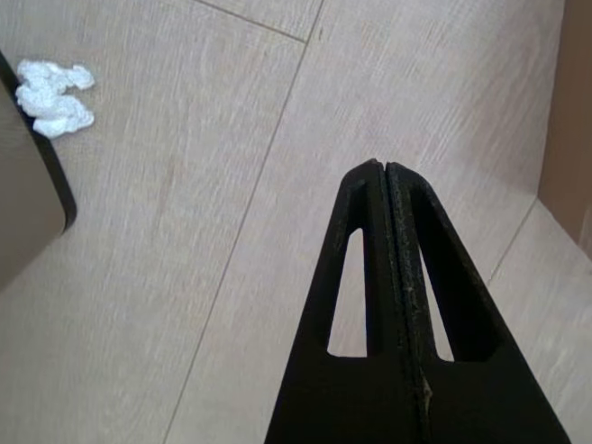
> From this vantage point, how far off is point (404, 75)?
roughly 0.404 m
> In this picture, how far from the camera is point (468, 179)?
roughly 0.433 m
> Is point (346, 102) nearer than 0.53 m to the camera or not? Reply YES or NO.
YES
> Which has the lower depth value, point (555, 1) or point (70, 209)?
point (555, 1)
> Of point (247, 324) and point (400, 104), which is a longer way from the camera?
point (247, 324)
